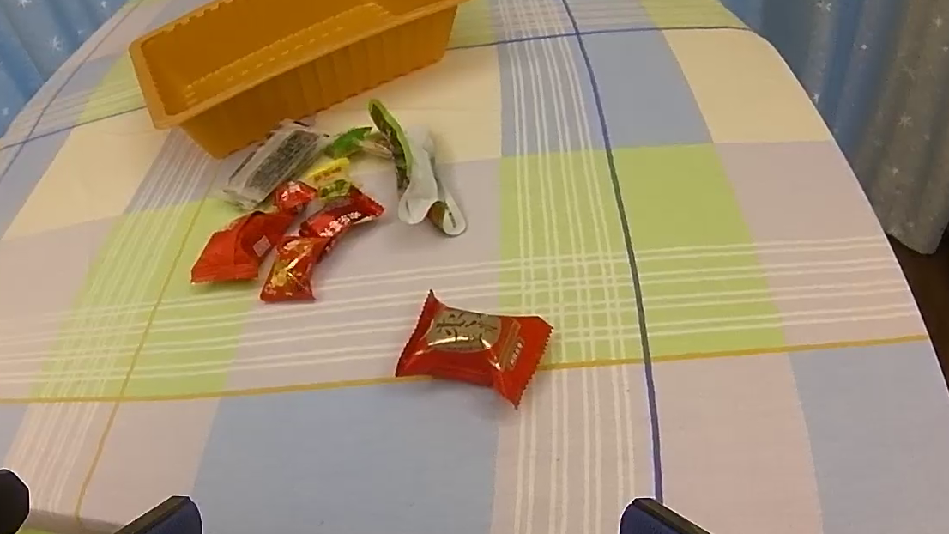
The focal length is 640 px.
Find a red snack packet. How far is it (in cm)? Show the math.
Pixel: (233, 253)
Endpoints: (215, 281), (287, 182)
Size in the image = sqrt((287 - 215)^2 + (281 - 182)^2) = 122 px
Real size ≈ 7.8 cm
Distance from the camera = focal length * real size / size in the image = 640 * 7.8 / 122 = 40.9 cm
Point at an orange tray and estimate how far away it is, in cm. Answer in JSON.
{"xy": [190, 75], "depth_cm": 57.1}
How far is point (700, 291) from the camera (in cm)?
31.8
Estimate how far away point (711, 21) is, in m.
0.488
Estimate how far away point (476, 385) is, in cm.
31.2
